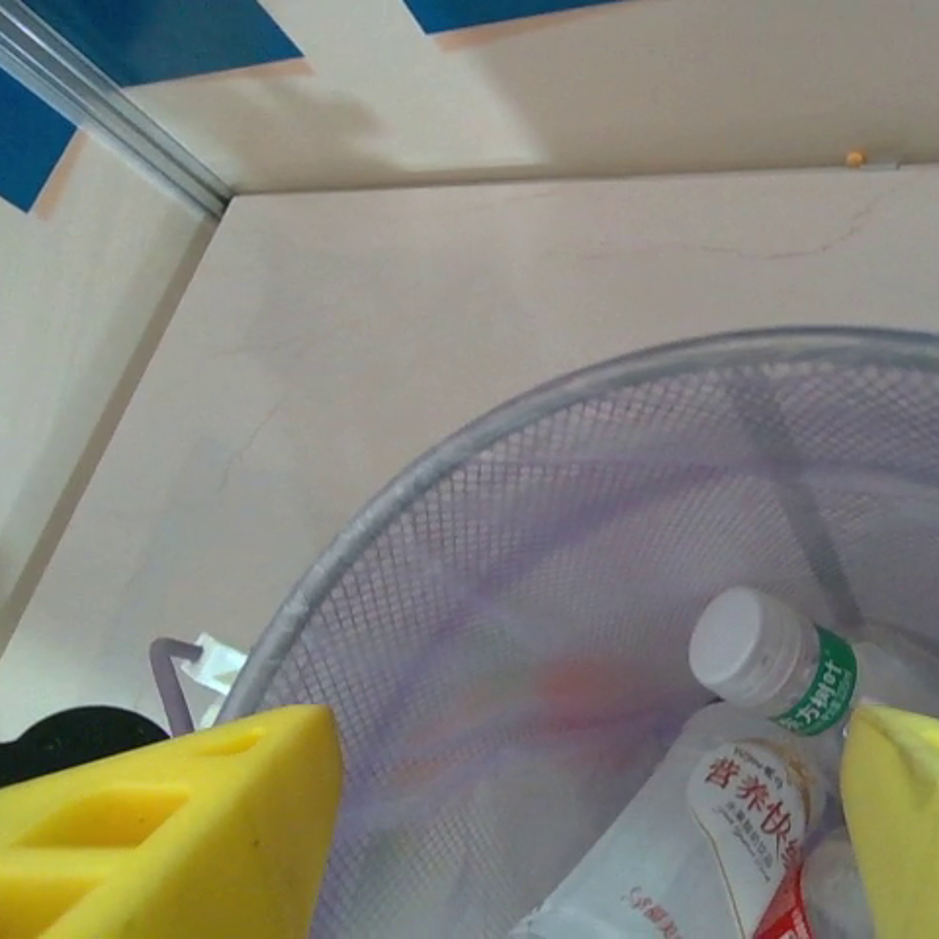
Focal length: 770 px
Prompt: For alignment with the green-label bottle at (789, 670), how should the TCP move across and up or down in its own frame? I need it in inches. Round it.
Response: right by 3 in / down by 4 in

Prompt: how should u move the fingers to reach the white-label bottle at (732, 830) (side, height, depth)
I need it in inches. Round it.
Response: right by 2 in / down by 6 in / forward by 5 in

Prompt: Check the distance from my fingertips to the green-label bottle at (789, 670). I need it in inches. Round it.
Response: around 8 in

